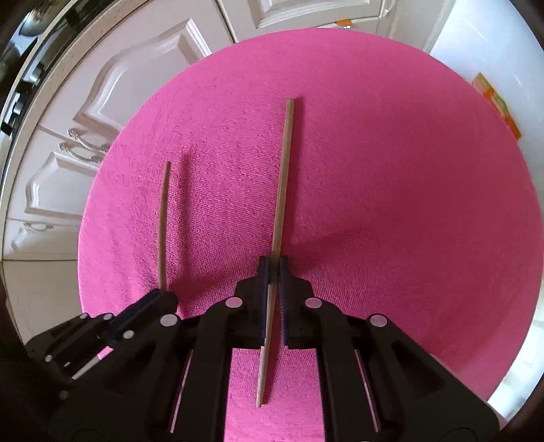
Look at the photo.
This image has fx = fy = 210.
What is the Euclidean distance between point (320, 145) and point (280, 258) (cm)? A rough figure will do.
8 cm
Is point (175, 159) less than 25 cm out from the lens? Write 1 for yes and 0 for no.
1
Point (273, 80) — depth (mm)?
149 mm
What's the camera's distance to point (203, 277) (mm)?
138 mm
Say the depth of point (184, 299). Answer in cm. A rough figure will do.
14 cm
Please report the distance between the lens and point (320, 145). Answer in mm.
138 mm
